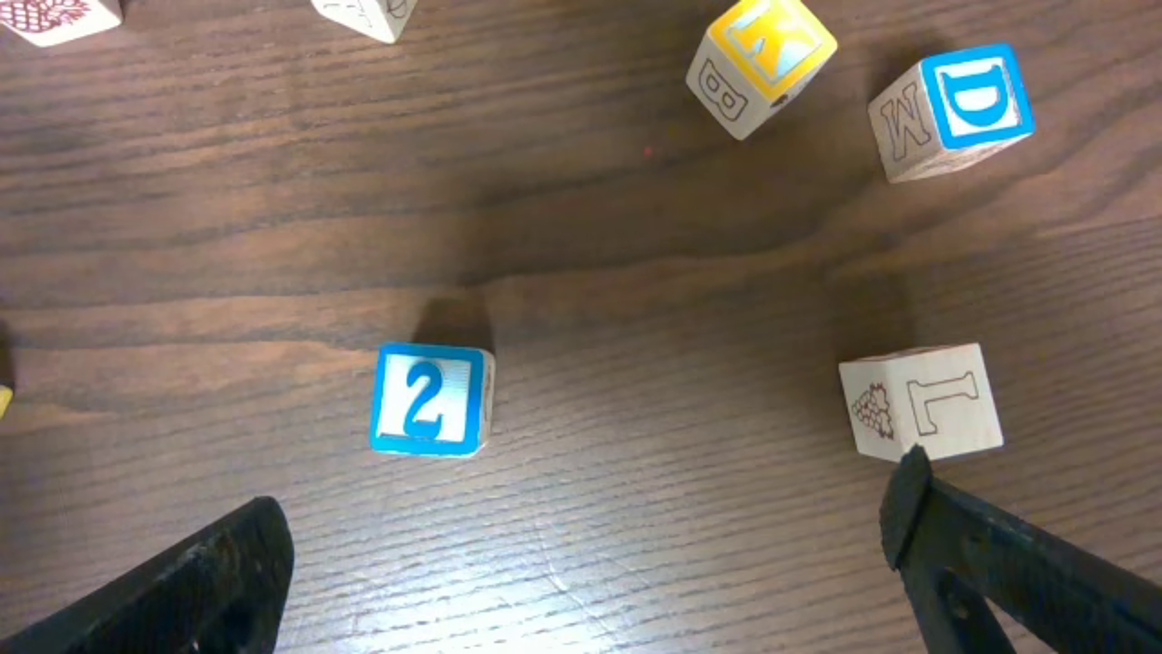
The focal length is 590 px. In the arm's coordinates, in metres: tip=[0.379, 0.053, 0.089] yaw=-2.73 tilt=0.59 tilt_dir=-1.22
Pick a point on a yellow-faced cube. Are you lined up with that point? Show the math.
Yellow-faced cube: pixel (768, 46)
Going straight down, the gripper lands at: (563, 479)
Gap right in the image ≈ 0.061 m
Gap up in the image ≈ 0.132 m
Image right, in the arm's axes = (cos(yaw), sin(yaw)) = (cos(-2.73), sin(-2.73)) = (-0.916, -0.400)
Image up, in the arm's axes = (-sin(yaw), cos(yaw)) = (0.400, -0.916)
Move = gap right × image right + gap up × image up = 0.061 × (-0.916, -0.400) + 0.132 × (0.400, -0.916) = (-0.003, -0.145) m
Target = tip + move = (0.379, 0.053) + (-0.003, -0.145) = (0.376, -0.092) m
Distance to move = √((-0.003)² + (-0.145)²) = 0.145 m
Lined up (within 0.02 m)? 0.145 ≥ 0.02, so no
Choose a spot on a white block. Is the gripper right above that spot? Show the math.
White block: pixel (917, 391)
Going straight down, the gripper lands at: (563, 479)
Gap right in the image ≈ 0.102 m
Gap up in the image ≈ 0.028 m
Image right, in the arm's axes = (cos(yaw), sin(yaw)) = (cos(-2.73), sin(-2.73)) = (-0.916, -0.400)
Image up, in the arm's axes = (-sin(yaw), cos(yaw)) = (0.400, -0.916)
Move = gap right × image right + gap up × image up = 0.102 × (-0.916, -0.400) + 0.028 × (0.400, -0.916) = (-0.082, -0.066) m
Target = tip + move = (0.379, 0.053) + (-0.082, -0.066) = (0.297, -0.013) m
Distance to move = √((-0.082)² + (-0.066)²) = 0.105 m
Lined up (within 0.02 m)? 0.105 ≥ 0.02, so no
